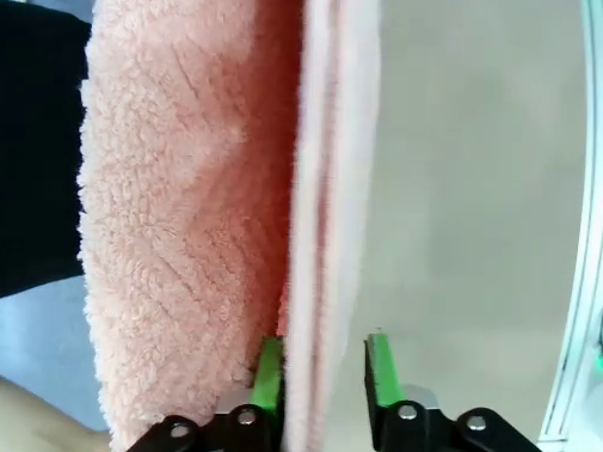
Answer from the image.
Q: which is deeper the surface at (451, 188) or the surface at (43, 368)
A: the surface at (43, 368)
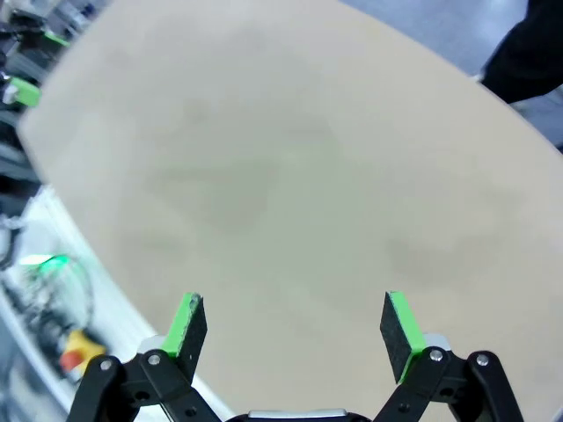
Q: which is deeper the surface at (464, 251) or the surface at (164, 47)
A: the surface at (164, 47)
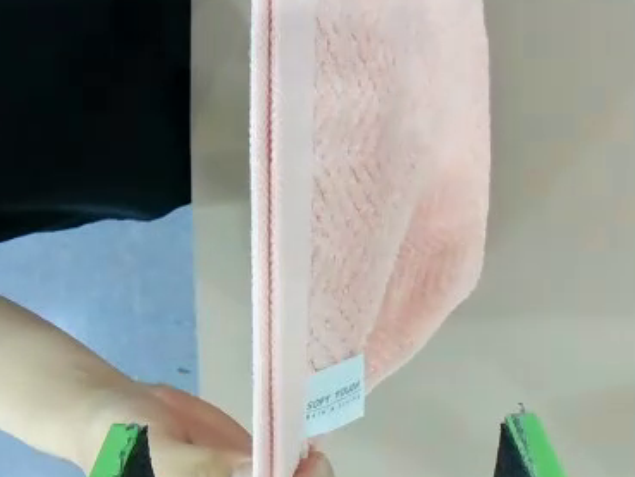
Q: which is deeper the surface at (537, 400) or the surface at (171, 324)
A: the surface at (171, 324)
